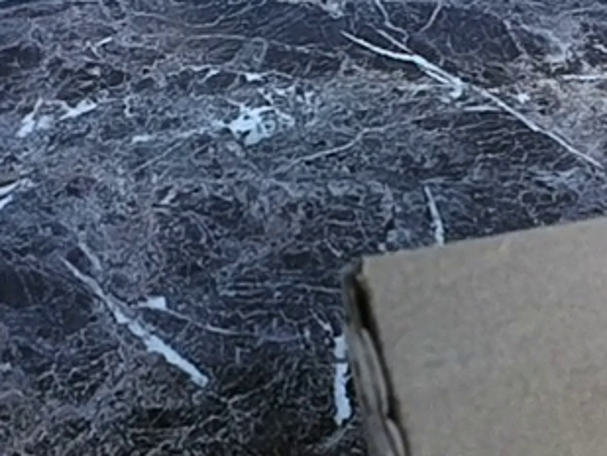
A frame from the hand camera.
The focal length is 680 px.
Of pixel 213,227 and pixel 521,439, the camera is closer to pixel 521,439.
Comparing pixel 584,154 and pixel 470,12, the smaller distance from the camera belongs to pixel 584,154.
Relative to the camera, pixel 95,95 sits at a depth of 346 mm.
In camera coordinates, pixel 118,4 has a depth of 394 mm.
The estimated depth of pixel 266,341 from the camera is 271 mm.
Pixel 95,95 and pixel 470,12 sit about 245 mm from each other.
